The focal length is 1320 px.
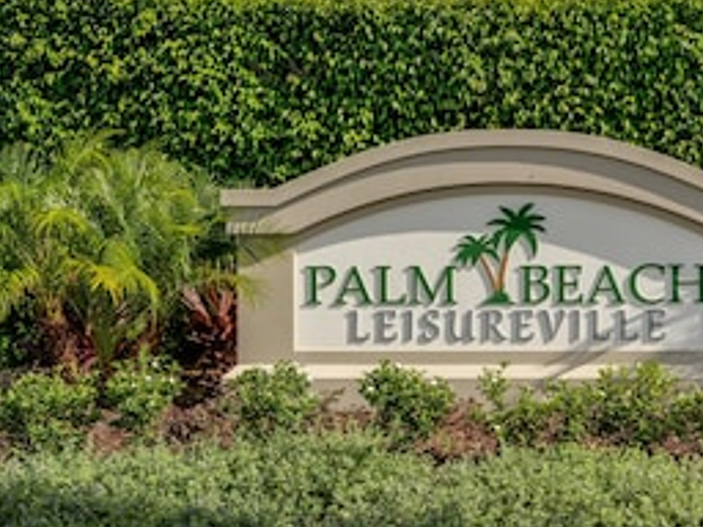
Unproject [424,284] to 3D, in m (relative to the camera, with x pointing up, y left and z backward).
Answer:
(-0.11, -0.41, -7.30)

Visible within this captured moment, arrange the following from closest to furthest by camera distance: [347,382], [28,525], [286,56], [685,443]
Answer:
1. [28,525]
2. [685,443]
3. [347,382]
4. [286,56]

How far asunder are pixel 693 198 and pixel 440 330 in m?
1.58

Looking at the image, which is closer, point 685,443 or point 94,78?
point 685,443

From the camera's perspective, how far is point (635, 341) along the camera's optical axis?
23.5ft

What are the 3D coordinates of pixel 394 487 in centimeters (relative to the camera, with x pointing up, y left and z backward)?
(-87, -17, -518)

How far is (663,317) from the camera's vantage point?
714 cm

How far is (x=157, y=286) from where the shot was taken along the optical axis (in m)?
7.41

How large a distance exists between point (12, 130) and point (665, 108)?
15.0ft

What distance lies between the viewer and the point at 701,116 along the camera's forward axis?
8899mm

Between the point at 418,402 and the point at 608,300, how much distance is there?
1.42 m

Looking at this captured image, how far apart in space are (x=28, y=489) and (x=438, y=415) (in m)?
2.02

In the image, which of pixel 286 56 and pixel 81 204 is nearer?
pixel 81 204

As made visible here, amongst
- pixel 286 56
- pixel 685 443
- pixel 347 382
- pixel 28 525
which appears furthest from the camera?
pixel 286 56

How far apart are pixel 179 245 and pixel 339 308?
948 mm

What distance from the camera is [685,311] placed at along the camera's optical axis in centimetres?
714

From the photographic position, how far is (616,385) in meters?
6.40

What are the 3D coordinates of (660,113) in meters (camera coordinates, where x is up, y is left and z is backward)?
(1.04, -2.14, -8.93)

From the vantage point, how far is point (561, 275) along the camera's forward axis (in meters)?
7.20

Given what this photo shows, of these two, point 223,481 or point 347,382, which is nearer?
point 223,481

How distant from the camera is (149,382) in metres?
6.69

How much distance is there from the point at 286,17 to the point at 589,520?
5.36m

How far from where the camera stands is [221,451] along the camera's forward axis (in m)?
6.08
